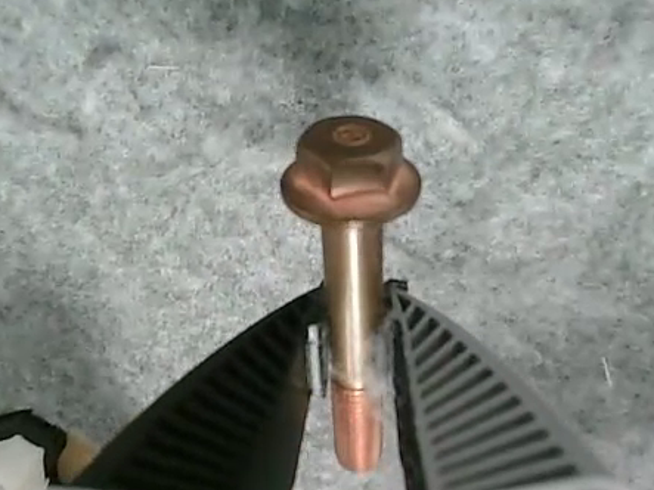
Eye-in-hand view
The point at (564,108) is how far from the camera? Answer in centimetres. It's about 14.7cm away.
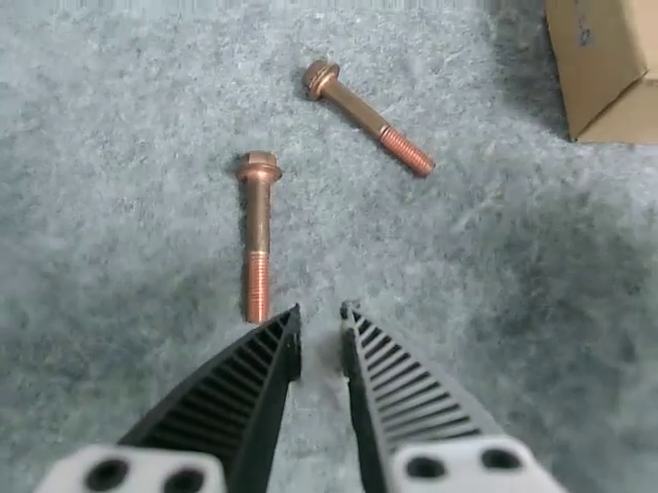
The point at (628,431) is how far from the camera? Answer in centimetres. It's about 18.4cm away.
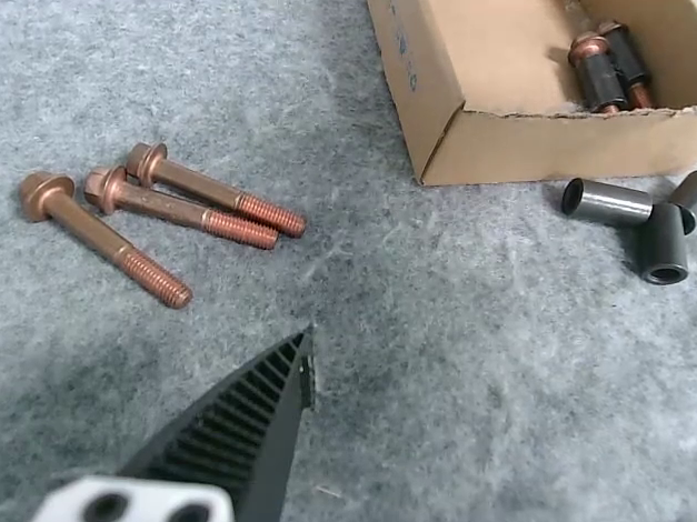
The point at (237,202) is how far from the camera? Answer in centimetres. It's about 20.5cm away.
